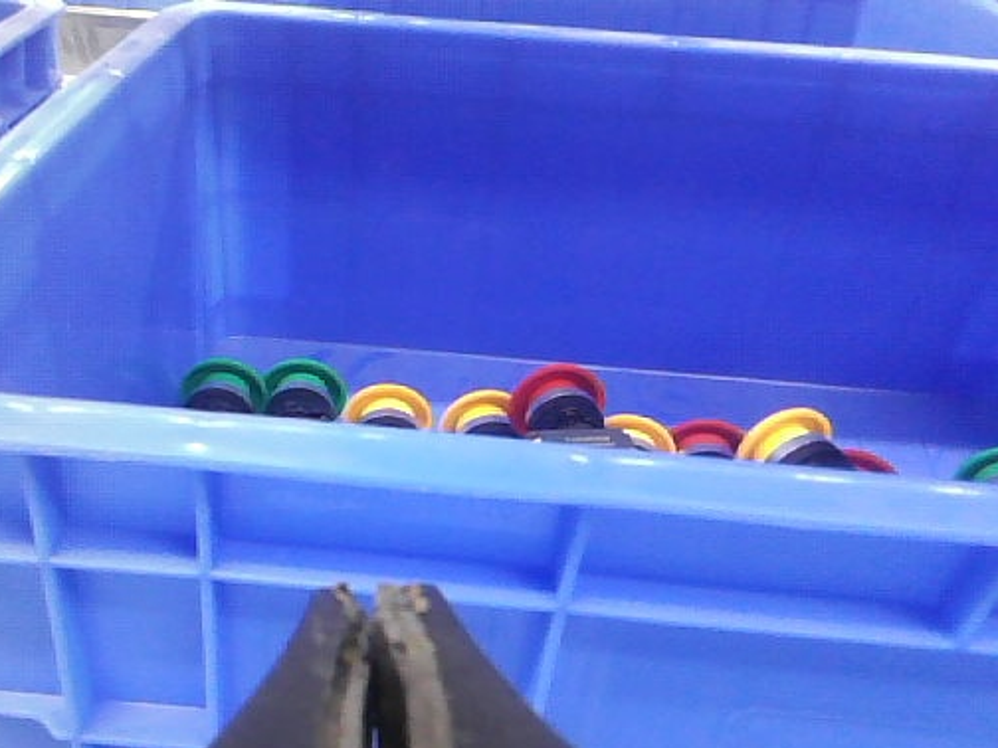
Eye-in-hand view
- Pulling the blue crate at (329, 452) toward the side edge of the photo it's farthest from: right or left?
[A] left
[B] right
- B
- Suppose someone pokes the blue crate at (329, 452) so it slides right in the picture; does it go toward the centre or away from the centre of the frame?
[A] away from the centre
[B] toward the centre
- B
- Asked which side of the yellow button at (385, 404) the red button at (557, 396) is on, which answer would be the truth, right or left?
[A] right
[B] left
- A
- If the gripper must move toward the red button at (557, 396), should it shift left or right in the camera image?
[A] left
[B] right
- B
